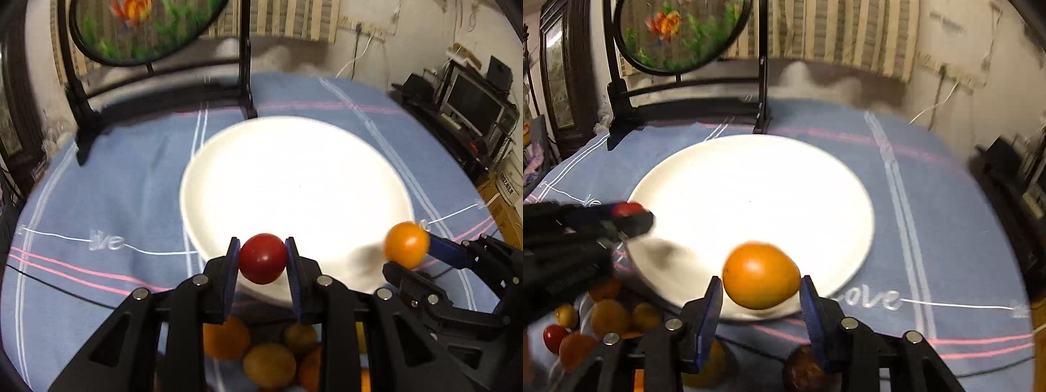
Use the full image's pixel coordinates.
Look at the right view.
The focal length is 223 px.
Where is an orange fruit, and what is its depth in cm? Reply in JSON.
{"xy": [760, 275], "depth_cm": 10.3}
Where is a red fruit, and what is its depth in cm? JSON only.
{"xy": [627, 208], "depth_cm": 14.4}
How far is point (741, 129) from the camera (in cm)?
40.0
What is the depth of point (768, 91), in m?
0.913
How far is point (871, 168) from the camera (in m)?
0.285
